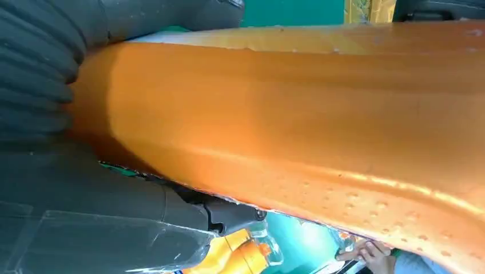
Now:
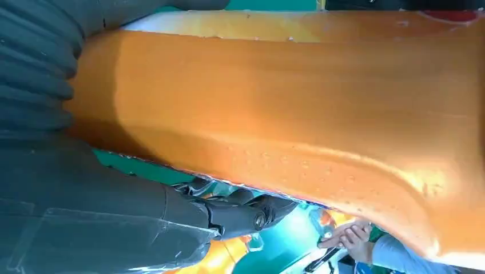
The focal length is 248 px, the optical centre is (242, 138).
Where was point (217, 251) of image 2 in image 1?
[236, 264]
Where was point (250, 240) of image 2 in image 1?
[270, 253]
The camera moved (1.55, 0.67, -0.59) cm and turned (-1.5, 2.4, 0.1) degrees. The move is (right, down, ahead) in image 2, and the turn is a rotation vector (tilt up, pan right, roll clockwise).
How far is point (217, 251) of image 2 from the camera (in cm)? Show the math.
Same point in image 1: (236, 264)
Lens distortion: small
Corrected for the turn = (236, 264) rotated by (1.5, -2.4, -0.1) degrees = (226, 256)
Disparity in x = 226 − 217 = 9 px, too small to triangulate
Depth ≈ 38.0 cm
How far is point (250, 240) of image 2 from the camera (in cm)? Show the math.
Same point in image 1: (270, 253)
Lens distortion: small
Corrected for the turn = (270, 253) rotated by (1.5, -2.4, -0.1) degrees = (259, 245)
Disparity in x = 259 − 250 = 9 px, too small to triangulate
Depth ≈ 40.4 cm
